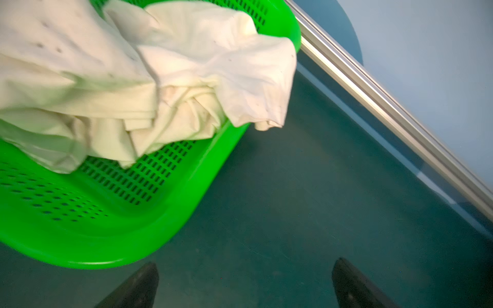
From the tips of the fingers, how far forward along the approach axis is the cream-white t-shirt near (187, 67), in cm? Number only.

15.5

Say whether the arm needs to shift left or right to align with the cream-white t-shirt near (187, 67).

left

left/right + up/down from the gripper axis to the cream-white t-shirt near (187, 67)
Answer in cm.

6.0 to the left / 8.8 up

